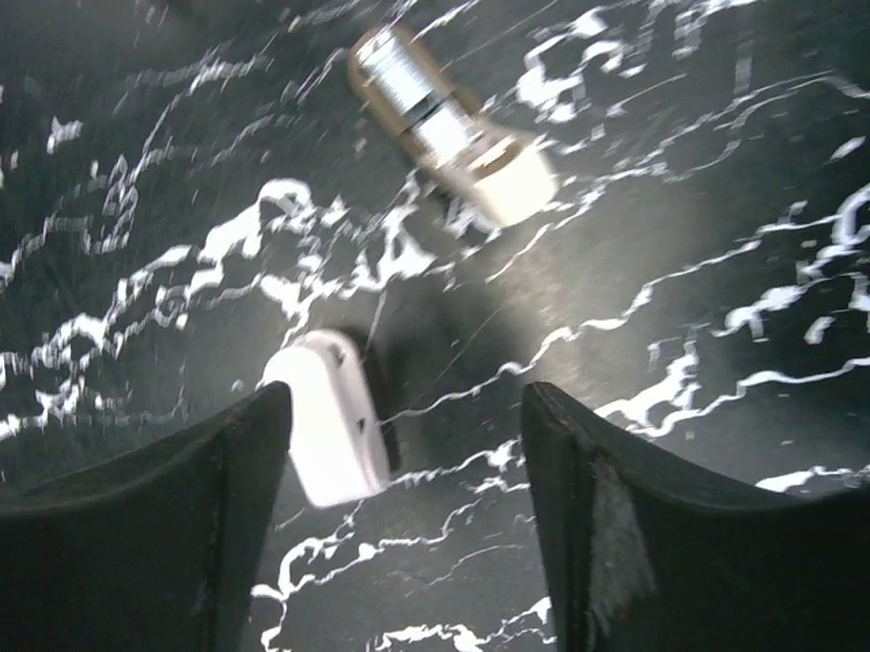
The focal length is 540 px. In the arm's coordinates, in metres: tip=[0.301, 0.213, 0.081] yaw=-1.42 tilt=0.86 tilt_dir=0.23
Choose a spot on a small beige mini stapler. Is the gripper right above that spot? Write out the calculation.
Small beige mini stapler: at (487, 163)
Where the gripper would land: (426, 369)
Offset right in the image ≈ 0.023 m
Offset up in the image ≈ 0.062 m
Image right, in the arm's axes = (cos(yaw), sin(yaw)) = (cos(-1.42), sin(-1.42)) = (0.150, -0.989)
Image up, in the arm's axes = (-sin(yaw), cos(yaw)) = (0.989, 0.150)
Move = offset right × image right + offset up × image up = 0.023 × (0.150, -0.989) + 0.062 × (0.989, 0.150) = (0.065, -0.013) m
New position = tip + move = (0.301, 0.213) + (0.065, -0.013) = (0.366, 0.200) m
Length of the move = √(0.065² + (-0.013)²) = 0.066 m
Lined up (within 0.02 m)? 0.066 ≥ 0.02, so no
